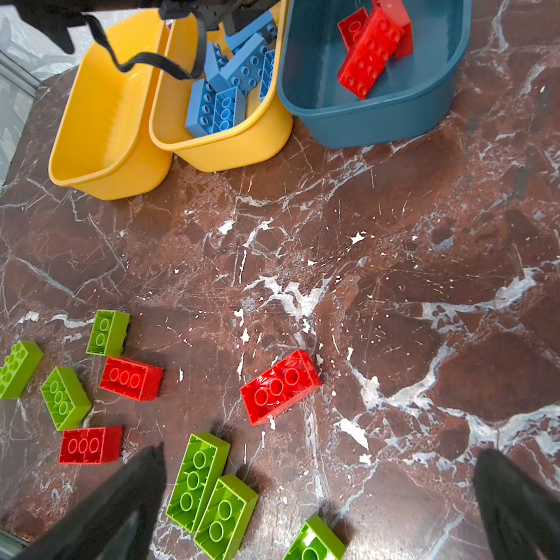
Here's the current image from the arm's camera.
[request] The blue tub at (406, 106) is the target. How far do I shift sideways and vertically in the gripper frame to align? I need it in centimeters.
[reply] 8 centimeters right, 9 centimeters up.
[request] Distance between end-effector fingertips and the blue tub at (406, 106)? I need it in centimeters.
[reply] 25 centimeters.
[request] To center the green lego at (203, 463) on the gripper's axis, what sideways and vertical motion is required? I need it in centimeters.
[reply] 10 centimeters left, 17 centimeters down.
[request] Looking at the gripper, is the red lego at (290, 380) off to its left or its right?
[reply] Left.
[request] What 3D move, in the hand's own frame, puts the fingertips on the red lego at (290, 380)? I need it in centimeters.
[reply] 2 centimeters left, 10 centimeters down, 14 centimeters forward.
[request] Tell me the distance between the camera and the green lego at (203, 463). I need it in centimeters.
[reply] 28 centimeters.
